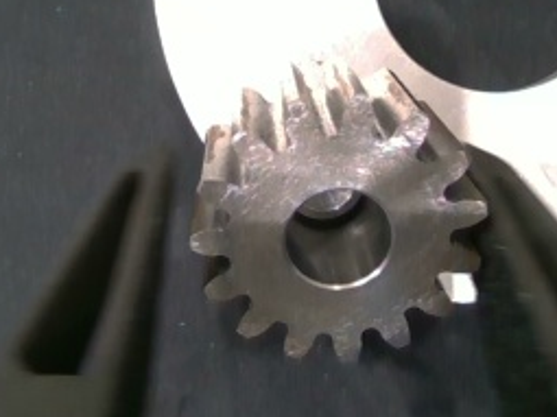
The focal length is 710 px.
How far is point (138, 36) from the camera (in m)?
0.149
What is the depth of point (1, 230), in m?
0.156
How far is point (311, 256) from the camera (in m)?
0.112
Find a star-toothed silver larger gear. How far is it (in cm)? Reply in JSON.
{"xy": [306, 258], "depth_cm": 11.1}
